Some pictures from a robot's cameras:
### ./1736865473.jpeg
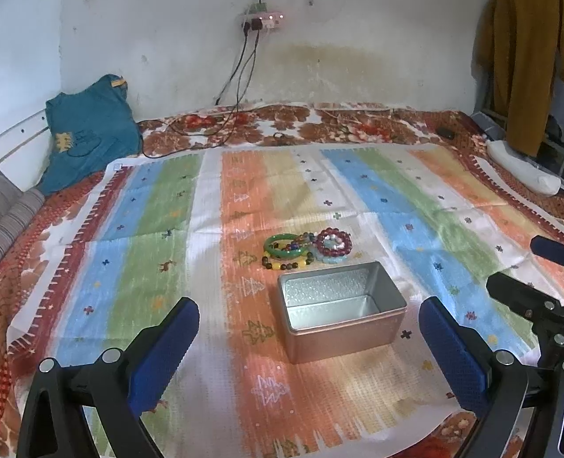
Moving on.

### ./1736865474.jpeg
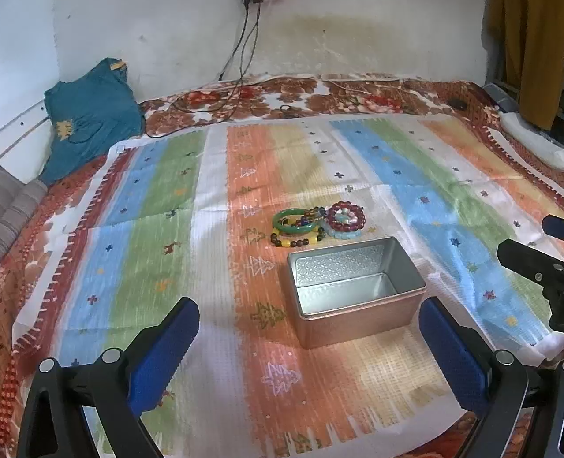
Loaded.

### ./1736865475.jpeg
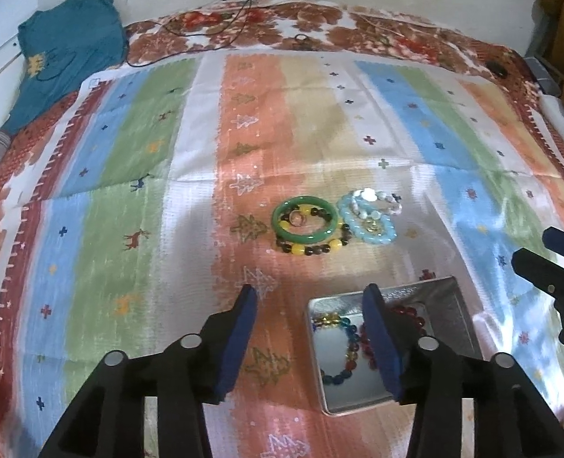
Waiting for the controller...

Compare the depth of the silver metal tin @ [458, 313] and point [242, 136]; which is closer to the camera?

The silver metal tin @ [458, 313]

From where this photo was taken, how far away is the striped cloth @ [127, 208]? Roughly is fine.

Roughly 30 centimeters

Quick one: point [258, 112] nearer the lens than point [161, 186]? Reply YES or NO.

NO

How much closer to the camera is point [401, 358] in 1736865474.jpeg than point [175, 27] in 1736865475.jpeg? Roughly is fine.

37 centimeters

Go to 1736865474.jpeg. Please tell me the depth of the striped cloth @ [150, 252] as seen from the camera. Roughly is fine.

Roughly 41 centimeters

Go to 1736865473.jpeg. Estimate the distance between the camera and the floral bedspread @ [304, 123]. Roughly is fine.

Roughly 99 centimeters

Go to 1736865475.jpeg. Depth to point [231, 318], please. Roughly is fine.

Roughly 9 centimeters

